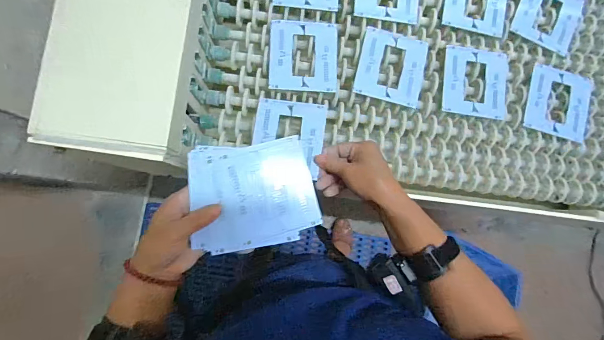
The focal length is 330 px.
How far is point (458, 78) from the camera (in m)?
0.53
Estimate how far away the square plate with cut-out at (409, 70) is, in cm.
51.6
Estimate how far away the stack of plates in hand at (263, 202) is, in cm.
38.4
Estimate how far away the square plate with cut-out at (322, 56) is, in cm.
50.1
